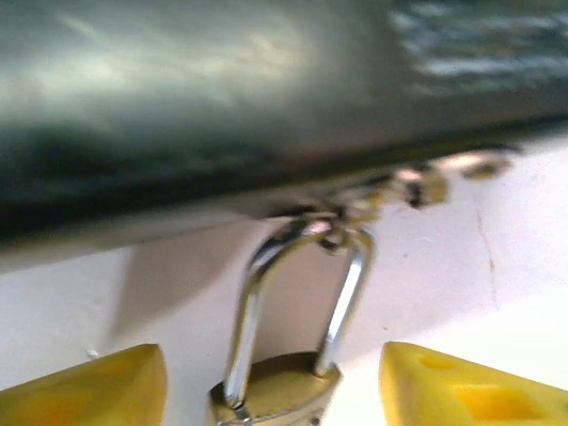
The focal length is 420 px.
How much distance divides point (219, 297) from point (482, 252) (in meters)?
0.10

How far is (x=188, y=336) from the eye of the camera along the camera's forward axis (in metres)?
0.11

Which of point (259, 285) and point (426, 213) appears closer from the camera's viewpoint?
point (259, 285)

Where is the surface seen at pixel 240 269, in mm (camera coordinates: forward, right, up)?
(115, -12, -15)

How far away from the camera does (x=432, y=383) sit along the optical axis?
7.2cm

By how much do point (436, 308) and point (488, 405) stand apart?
69mm

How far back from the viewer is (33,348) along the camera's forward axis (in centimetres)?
9.2

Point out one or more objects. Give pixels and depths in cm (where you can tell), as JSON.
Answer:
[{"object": "padlock", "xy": [270, 412], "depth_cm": 8.7}, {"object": "small metal hasp", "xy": [393, 188]}]

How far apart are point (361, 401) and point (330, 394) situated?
0.115 ft

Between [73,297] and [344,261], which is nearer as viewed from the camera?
[73,297]

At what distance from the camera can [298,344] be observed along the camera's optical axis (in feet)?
0.39

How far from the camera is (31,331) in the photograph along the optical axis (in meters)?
0.09

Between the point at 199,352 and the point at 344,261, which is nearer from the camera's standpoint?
the point at 199,352

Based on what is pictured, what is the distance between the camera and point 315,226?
6.1 cm

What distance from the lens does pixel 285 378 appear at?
0.09 meters

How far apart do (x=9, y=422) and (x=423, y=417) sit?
0.07 m

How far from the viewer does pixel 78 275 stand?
0.322 ft

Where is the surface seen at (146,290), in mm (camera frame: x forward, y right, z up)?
(104, -34, -20)
